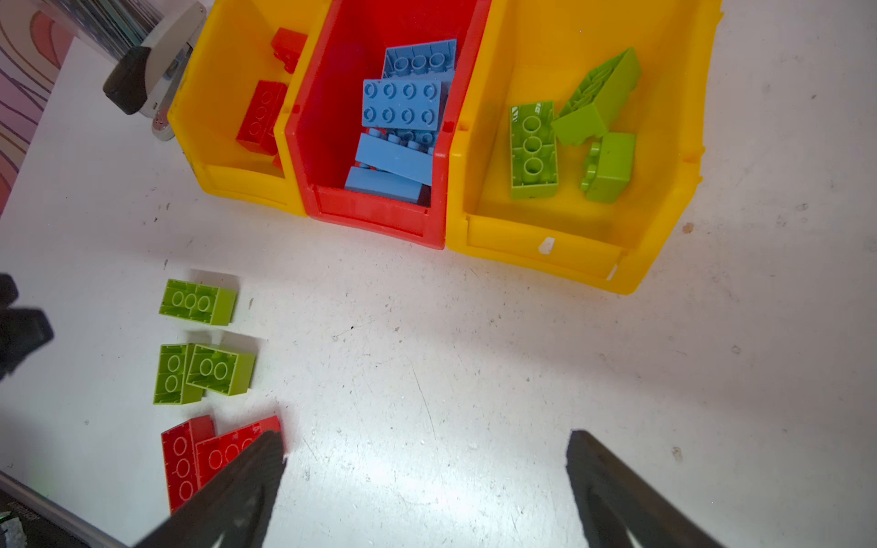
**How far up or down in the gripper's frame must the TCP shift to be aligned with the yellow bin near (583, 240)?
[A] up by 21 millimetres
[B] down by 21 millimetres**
A

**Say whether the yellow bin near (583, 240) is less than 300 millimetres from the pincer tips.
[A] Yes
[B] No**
A

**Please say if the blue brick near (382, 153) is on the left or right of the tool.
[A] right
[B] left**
B

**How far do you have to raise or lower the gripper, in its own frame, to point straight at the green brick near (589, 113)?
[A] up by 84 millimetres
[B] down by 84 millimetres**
A

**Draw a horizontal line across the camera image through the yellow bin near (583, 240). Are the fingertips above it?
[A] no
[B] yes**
A

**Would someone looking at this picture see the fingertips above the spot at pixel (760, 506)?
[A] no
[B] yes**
B

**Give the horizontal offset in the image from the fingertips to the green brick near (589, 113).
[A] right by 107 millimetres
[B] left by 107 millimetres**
A

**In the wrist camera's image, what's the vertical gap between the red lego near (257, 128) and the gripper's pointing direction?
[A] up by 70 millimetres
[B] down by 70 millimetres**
A

